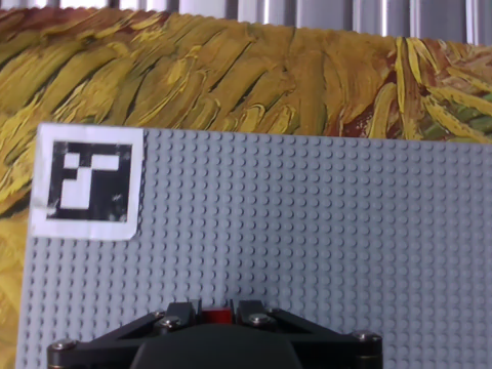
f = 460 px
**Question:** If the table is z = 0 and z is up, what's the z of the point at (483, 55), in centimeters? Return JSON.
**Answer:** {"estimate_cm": 0.0}

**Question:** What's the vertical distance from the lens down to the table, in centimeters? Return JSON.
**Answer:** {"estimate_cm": 29.4}

